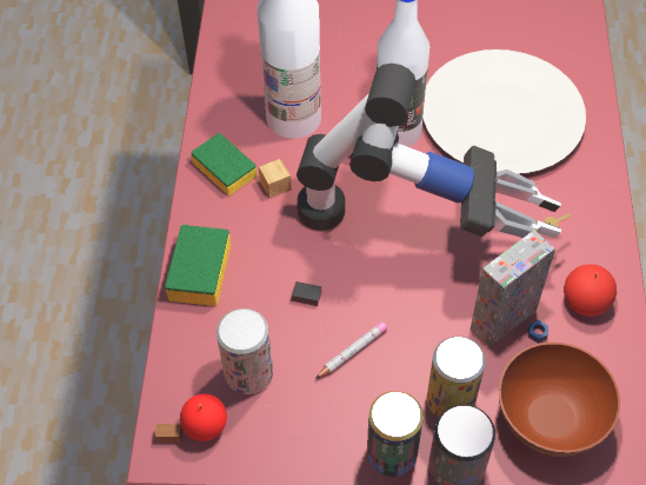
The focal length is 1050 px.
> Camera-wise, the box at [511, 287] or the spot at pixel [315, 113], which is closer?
box at [511, 287]
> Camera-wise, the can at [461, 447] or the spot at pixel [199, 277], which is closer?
can at [461, 447]
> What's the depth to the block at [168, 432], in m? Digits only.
1.36
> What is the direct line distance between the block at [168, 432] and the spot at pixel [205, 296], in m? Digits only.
0.20
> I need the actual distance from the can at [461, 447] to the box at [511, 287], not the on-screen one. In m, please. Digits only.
0.22
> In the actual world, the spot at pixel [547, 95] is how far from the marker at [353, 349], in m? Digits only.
0.57
